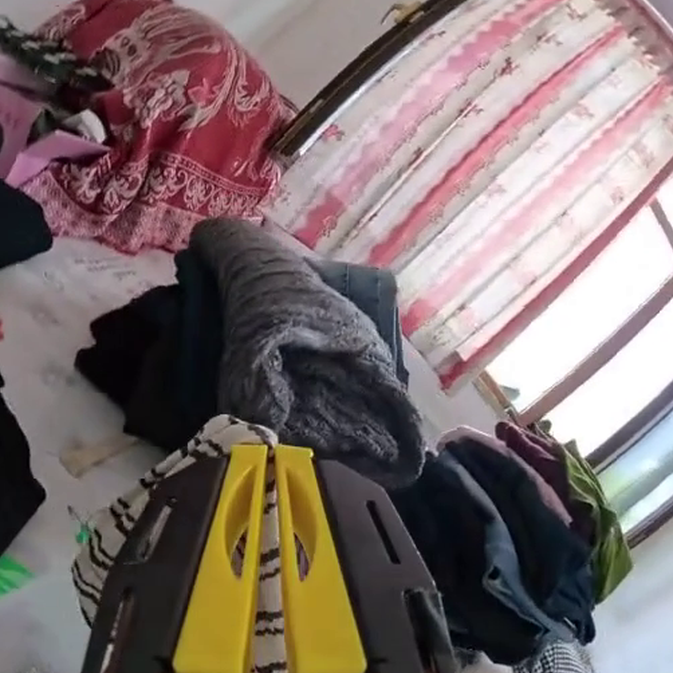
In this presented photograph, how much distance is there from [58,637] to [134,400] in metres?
0.24

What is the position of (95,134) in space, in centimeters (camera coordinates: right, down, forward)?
(-42.0, -41.4, 59.1)

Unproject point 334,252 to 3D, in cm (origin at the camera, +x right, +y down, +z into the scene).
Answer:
(-0.3, -32.2, 146.4)

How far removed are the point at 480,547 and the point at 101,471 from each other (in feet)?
1.45

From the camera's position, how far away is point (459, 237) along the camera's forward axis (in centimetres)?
152.1

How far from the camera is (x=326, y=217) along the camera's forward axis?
143.6 centimetres

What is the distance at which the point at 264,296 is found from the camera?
0.33 metres

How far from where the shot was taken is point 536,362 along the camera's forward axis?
6.465ft

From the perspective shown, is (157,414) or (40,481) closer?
(40,481)

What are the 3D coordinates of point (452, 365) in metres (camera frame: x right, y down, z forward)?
(0.504, 0.106, 1.627)

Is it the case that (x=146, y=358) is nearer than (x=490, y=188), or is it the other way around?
(x=146, y=358)

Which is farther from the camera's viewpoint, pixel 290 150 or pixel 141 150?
pixel 290 150

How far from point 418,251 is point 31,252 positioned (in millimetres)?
1334

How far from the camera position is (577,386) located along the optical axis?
6.393ft

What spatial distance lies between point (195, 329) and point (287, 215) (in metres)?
1.16

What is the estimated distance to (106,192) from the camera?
0.69 m

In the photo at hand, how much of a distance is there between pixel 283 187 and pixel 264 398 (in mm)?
1289

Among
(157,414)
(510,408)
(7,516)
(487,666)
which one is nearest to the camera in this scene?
(7,516)

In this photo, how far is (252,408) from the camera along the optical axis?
0.900 ft

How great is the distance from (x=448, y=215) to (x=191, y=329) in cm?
133.0

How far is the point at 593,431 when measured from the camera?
6.467 ft

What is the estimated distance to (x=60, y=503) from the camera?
258mm

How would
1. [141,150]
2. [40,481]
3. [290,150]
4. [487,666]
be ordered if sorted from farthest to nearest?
[290,150], [141,150], [487,666], [40,481]
